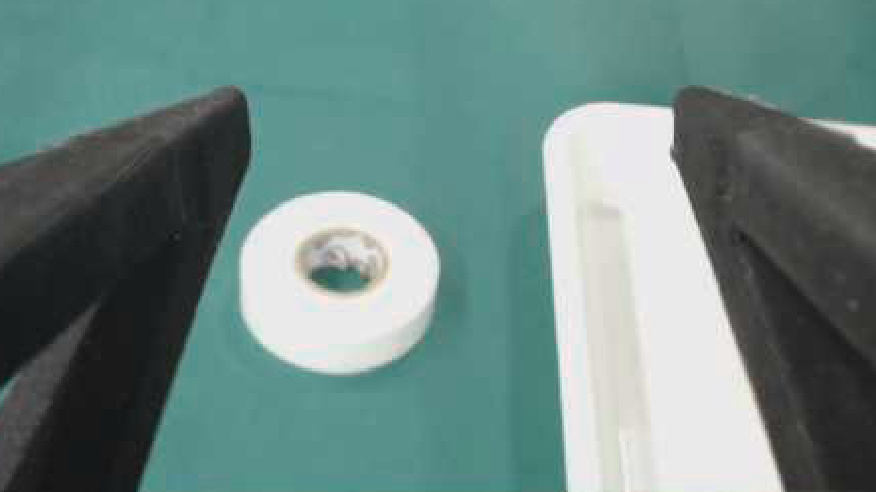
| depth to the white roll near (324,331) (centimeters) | 46 |
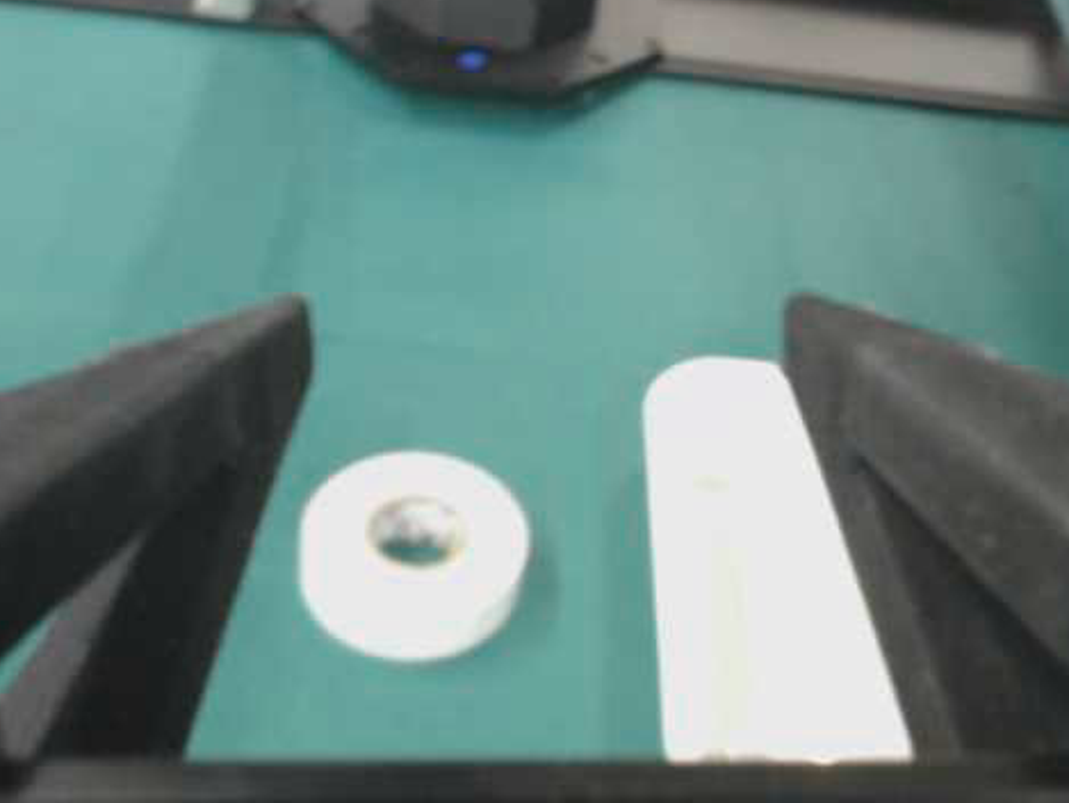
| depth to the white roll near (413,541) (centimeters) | 51 |
